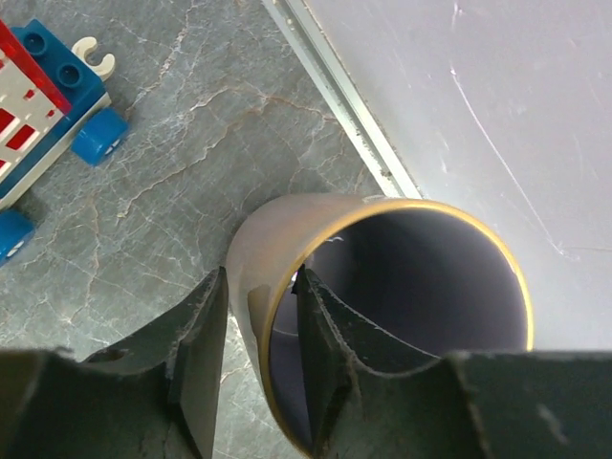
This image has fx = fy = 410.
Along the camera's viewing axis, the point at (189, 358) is 71 millimeters out.
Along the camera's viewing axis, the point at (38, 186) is 188 millimeters out.
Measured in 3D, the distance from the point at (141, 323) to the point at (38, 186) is 84 millimeters.
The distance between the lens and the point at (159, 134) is 207 millimeters.
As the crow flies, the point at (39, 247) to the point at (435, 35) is 221 millimeters.
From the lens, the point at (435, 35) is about 211 millimeters away.
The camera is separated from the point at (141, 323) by 207 millimeters.
